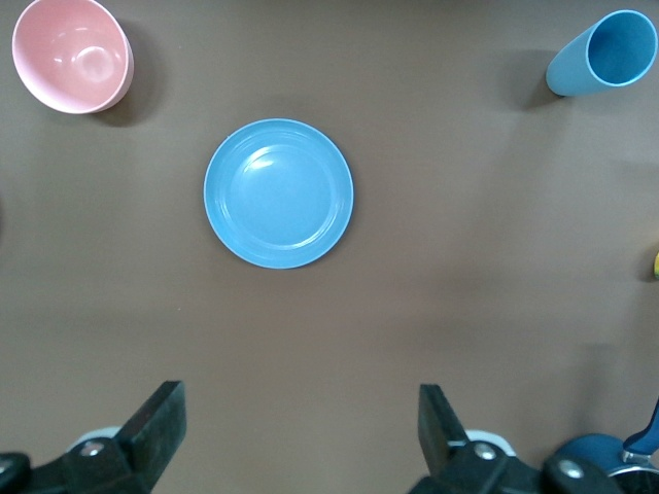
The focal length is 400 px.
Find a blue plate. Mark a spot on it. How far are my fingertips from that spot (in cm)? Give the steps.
Where the fingertips would meet: at (305, 393), depth ~ 16.4 cm
Blue plate: at (279, 191), depth ~ 54.9 cm
Ahead = object depth - fingertip depth = 54.9 - 16.4 = 38.5 cm
Right of the fingertips ~ -6.1 cm
Down from the fingertips ~ -13.8 cm
Straight-line distance = sqrt(ahead**2 + right**2 + down**2) = sqrt(38.5**2 + (-6.1)**2 + (-13.8)**2) = 41.4 cm
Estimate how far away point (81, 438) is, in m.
0.605
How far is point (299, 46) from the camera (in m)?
0.526
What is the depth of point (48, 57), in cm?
49.9
